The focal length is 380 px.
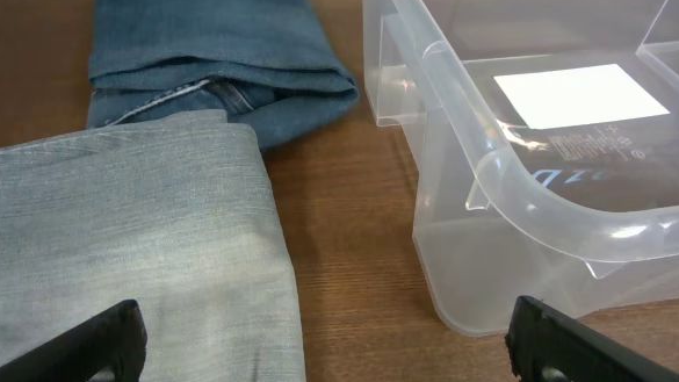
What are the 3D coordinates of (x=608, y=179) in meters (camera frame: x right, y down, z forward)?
(0.198, -0.009, 0.278)

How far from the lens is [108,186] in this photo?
0.22 m

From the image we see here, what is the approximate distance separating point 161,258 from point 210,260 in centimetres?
2.7

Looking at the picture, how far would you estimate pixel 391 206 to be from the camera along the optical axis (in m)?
0.26

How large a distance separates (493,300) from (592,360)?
150 mm

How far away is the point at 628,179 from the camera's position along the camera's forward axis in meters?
0.28

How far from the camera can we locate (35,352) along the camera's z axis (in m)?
0.07

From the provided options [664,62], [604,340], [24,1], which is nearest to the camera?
[604,340]

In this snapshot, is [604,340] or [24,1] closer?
[604,340]

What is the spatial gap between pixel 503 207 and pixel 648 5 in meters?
0.38

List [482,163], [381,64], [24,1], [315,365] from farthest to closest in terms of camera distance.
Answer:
[24,1]
[381,64]
[315,365]
[482,163]

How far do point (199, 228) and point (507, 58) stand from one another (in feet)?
1.08

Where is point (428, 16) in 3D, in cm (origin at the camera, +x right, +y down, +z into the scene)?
(3.8, -7.4, 16.0)

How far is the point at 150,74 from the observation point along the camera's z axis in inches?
10.60

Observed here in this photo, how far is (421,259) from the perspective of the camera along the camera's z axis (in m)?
0.24

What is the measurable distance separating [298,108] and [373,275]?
0.446 feet

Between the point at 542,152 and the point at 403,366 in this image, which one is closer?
the point at 403,366

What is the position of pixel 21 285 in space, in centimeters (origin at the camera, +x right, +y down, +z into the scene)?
(-17.0, 5.0, 19.6)

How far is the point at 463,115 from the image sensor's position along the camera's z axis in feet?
0.41

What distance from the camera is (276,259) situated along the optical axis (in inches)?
7.98

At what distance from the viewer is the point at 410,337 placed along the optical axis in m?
0.21

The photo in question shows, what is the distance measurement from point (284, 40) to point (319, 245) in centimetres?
17.0
